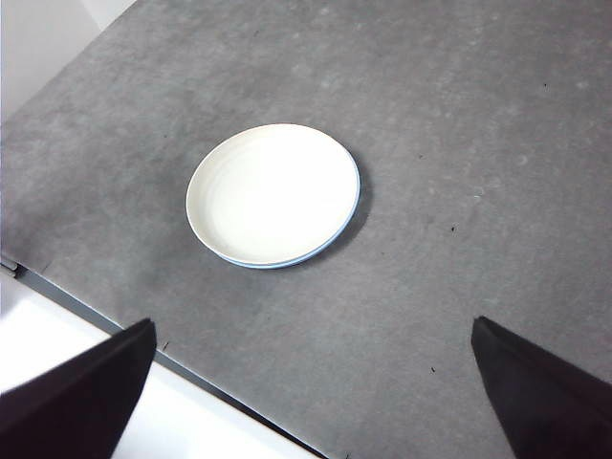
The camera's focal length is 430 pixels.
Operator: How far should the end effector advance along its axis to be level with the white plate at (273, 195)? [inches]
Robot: 15.8 in
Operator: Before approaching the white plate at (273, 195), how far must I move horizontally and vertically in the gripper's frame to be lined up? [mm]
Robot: Left by 50 mm; down by 81 mm
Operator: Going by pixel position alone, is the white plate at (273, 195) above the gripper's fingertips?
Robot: Yes
